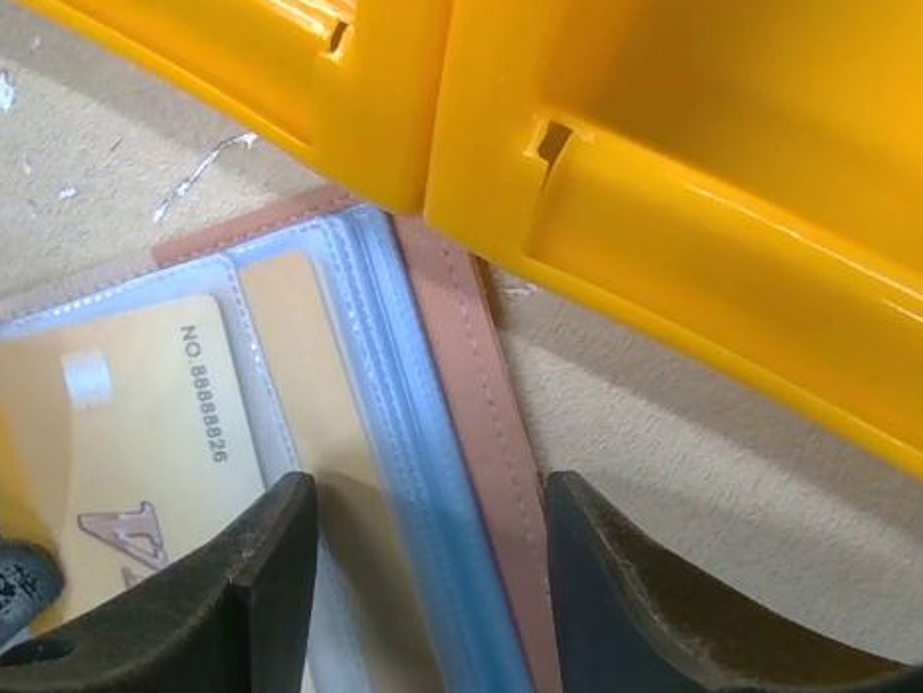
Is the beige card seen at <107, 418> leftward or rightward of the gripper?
Left.
